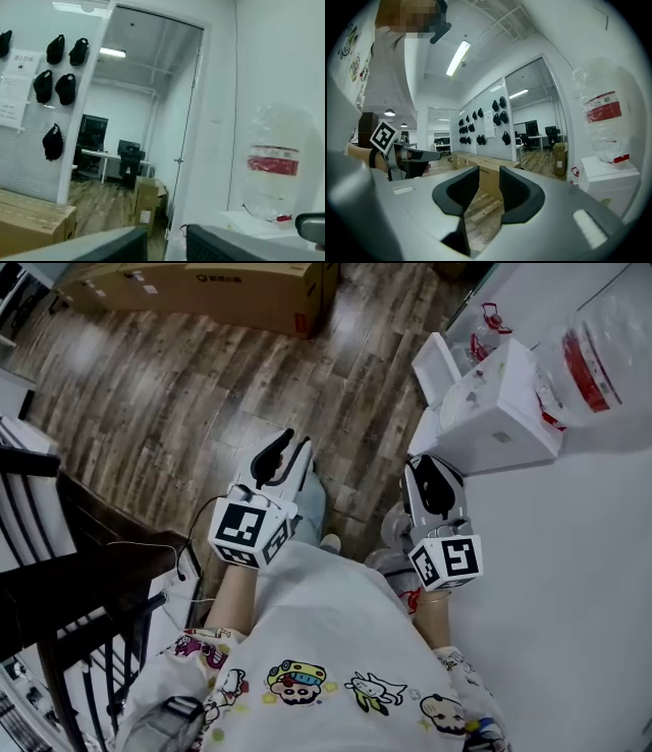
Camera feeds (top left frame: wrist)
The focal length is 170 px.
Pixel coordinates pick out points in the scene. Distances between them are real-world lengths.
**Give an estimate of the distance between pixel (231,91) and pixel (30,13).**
2.01 metres

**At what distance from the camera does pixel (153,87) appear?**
4.60 metres

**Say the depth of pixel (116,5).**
1.48 metres

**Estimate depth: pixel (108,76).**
4.63 metres

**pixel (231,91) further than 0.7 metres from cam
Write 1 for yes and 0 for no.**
1

